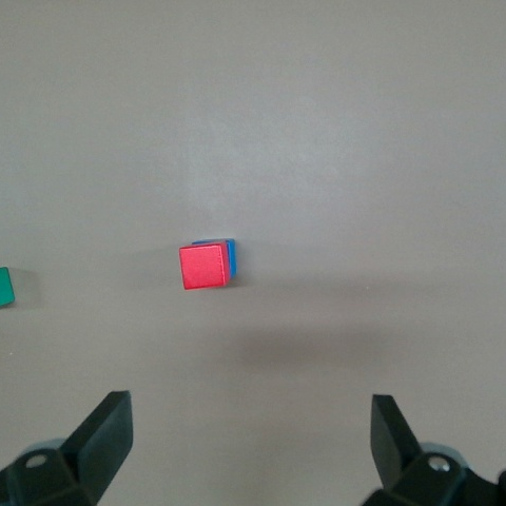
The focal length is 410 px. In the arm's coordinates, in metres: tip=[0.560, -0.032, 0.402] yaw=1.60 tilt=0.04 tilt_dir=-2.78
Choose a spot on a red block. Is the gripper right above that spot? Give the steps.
Red block: at (203, 267)
Going straight down, the gripper lands at: (275, 275)
Gap right in the picture ≈ -0.079 m
Gap up in the picture ≈ 0.022 m
Picture right, in the arm's axes = (cos(yaw), sin(yaw)) = (cos(1.60), sin(1.60)) = (-0.029, 1.000)
Picture up, in the arm's axes = (-sin(yaw), cos(yaw)) = (-1.000, -0.029)
Move = gap right × picture right + gap up × picture up = -0.079 × (-0.029, 1.000) + 0.022 × (-1.000, -0.029) = (-0.020, -0.080) m
Target = tip + move = (0.560, -0.032) + (-0.020, -0.080) = (0.540, -0.112) m
Distance to move = √((-0.020)² + (-0.080)²) = 0.082 m
Lined up (within 0.02 m)? 0.082 ≥ 0.02, so no
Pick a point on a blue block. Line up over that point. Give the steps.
Blue block: at (231, 254)
Going straight down, the gripper lands at: (275, 275)
Gap right in the picture ≈ -0.056 m
Gap up in the picture ≈ 0.033 m
Picture right, in the arm's axes = (cos(yaw), sin(yaw)) = (cos(1.60), sin(1.60)) = (-0.029, 1.000)
Picture up, in the arm's axes = (-sin(yaw), cos(yaw)) = (-1.000, -0.029)
Move = gap right × picture right + gap up × picture up = -0.056 × (-0.029, 1.000) + 0.033 × (-1.000, -0.029) = (-0.031, -0.057) m
Target = tip + move = (0.560, -0.032) + (-0.031, -0.057) = (0.529, -0.089) m
Distance to move = √((-0.031)² + (-0.057)²) = 0.065 m
Already lined up (within 0.02 m)? 0.065 ≥ 0.02, so no
